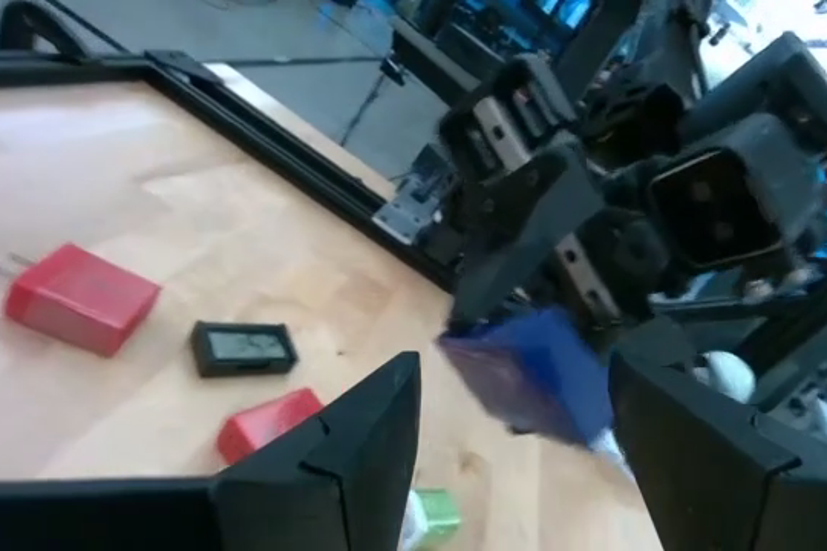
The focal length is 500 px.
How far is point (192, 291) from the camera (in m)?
0.348
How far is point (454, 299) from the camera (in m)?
0.166
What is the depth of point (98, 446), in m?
0.241
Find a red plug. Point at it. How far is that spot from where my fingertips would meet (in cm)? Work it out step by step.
Where the fingertips would meet: at (514, 367), depth ~ 11.0 cm
Red plug: at (77, 299), depth ~ 26.3 cm
Forward = object depth - fingertip depth = 26.3 - 11.0 = 15.3 cm
Right of the fingertips ~ -21.9 cm
Down from the fingertips ~ -0.9 cm
Total distance = sqrt(forward**2 + right**2 + down**2) = sqrt(15.3**2 + (-21.9)**2 + (-0.9)**2) = 26.7 cm
